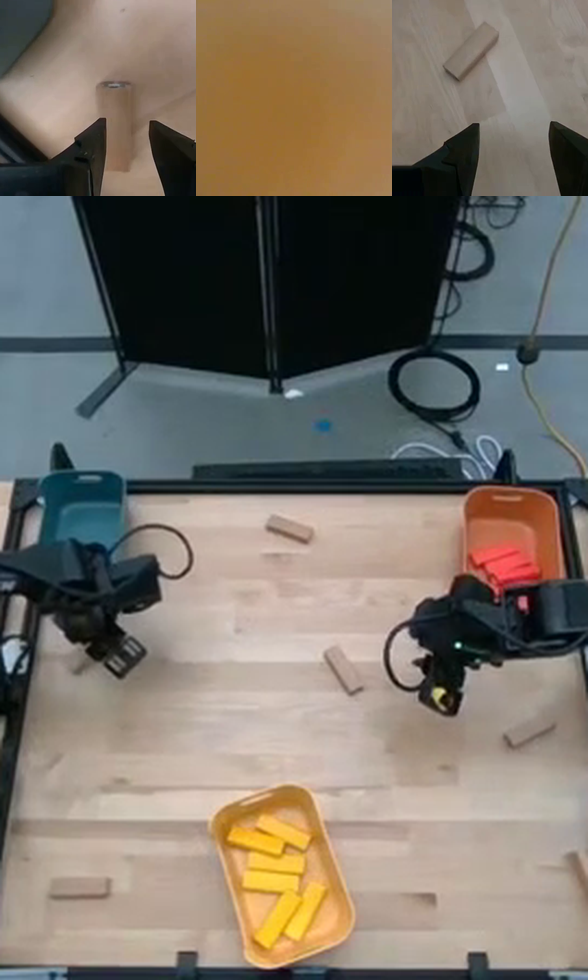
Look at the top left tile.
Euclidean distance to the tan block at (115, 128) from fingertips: 0.028 m
